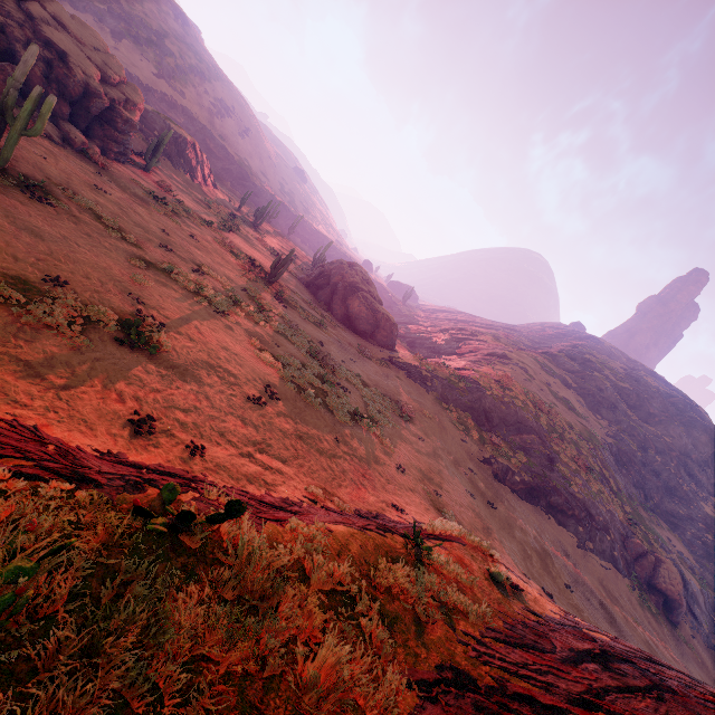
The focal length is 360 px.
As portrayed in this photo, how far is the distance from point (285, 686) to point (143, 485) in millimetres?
2095

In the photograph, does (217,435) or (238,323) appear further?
(238,323)

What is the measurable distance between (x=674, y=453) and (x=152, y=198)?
65.9 m

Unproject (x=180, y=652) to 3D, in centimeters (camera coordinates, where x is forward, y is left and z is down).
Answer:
(244, 121, 201)

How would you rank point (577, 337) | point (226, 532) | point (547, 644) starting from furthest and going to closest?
point (577, 337)
point (547, 644)
point (226, 532)

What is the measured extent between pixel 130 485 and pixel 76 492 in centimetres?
59

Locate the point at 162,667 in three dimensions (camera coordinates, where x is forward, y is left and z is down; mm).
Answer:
(2291, 1249, 1987)

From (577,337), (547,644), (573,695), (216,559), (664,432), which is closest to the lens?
(216,559)

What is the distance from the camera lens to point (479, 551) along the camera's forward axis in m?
7.60

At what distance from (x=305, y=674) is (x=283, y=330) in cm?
1694

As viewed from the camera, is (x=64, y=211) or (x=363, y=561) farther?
(x=64, y=211)

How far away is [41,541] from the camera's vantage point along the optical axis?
2.36m

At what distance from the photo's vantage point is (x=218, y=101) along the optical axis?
222 feet

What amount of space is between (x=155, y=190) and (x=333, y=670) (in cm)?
2828

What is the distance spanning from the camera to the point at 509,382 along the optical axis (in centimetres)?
3484

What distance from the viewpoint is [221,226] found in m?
29.3

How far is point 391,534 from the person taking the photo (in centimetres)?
592

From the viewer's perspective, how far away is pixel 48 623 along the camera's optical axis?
212cm

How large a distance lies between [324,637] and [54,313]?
29.0 feet

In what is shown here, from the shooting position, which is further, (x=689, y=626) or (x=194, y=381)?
(x=689, y=626)

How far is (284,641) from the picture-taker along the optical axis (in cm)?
298

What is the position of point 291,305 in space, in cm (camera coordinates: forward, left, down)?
(2455, 456, -357)

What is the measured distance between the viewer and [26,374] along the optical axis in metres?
6.41
